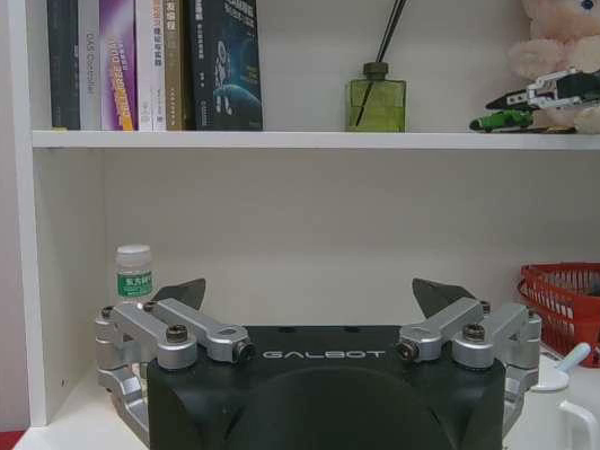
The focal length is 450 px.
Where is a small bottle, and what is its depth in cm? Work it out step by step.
Pixel: (377, 99)
Endpoints: (346, 96), (405, 96)
Size in the image = 405 - 346 = 59 px
Physical size ≈ 9.5 cm
Depth = focal length · physical size / size in the image = 450 · 9.5 / 59 = 72.5 cm
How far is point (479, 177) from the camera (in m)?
0.783
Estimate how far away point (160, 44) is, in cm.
53.4
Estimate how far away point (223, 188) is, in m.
0.749
